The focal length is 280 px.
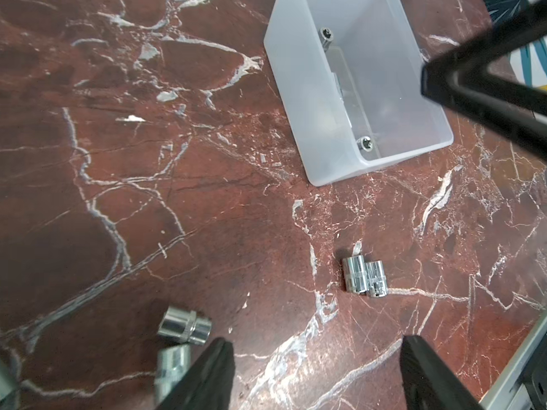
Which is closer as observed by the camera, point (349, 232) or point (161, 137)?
point (161, 137)

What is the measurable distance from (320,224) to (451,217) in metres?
0.177

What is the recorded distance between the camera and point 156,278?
0.177 metres

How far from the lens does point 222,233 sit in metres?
0.196

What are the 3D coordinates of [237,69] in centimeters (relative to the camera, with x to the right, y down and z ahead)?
(-2.7, -10.3, 22.8)

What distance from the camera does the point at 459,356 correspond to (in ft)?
0.832

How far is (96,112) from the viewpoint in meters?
0.184

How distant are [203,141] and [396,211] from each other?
185mm

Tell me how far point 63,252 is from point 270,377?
134 mm

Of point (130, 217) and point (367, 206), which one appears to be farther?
point (367, 206)

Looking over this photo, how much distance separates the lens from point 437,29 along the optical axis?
379 millimetres

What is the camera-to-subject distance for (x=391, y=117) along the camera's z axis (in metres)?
0.252

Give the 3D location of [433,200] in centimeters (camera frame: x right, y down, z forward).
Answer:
(17.7, -0.5, 28.9)

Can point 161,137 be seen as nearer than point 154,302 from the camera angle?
No

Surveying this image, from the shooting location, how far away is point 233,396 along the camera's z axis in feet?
0.585

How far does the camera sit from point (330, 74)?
16.9cm

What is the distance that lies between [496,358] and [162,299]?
0.327 metres
